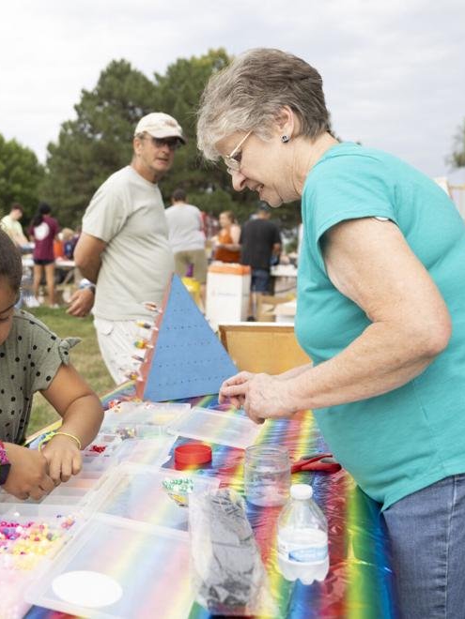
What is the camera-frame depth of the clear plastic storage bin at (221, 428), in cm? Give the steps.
Edges: (175, 421), (258, 436)
True span parallel to the image plane ~ 25.0 cm
Apparent span = sqrt((258 - 175)**2 + (436 - 421)**2) = 84 px
Focal length ~ 680 px
Depth = focal length * true span / apparent span = 680 * 25.0 / 84 = 202.4 cm
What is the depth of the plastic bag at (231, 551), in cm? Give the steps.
Edges: (217, 486), (232, 616)
True span parallel to the image plane ~ 19.3 cm
Apparent span = sqrt((232 - 217)**2 + (616 - 486)**2) = 131 px
Depth = focal length * true span / apparent span = 680 * 19.3 / 131 = 100.2 cm
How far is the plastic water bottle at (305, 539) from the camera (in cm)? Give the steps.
Edges: (300, 483), (304, 584)
True span parallel to the image plane ~ 16.5 cm
Apparent span = sqrt((304 - 300)**2 + (584 - 483)**2) = 101 px
Depth = focal length * true span / apparent span = 680 * 16.5 / 101 = 111.1 cm
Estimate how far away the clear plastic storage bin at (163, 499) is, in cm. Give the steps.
Edges: (94, 507), (217, 480)
True span parallel to the image plane ~ 26.4 cm
Apparent span = sqrt((217 - 94)**2 + (507 - 480)**2) = 126 px
Depth = focal length * true span / apparent span = 680 * 26.4 / 126 = 142.5 cm
